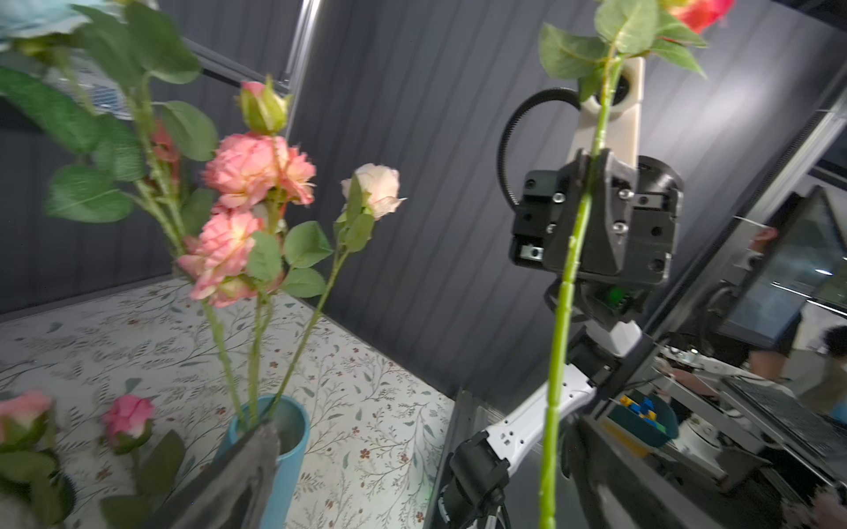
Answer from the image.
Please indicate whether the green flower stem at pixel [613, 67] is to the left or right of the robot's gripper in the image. Right
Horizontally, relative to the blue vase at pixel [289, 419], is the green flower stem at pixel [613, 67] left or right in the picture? Right
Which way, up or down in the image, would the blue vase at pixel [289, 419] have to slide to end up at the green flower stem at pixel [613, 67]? Up
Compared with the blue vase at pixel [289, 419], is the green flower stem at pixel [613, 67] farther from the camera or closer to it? Closer
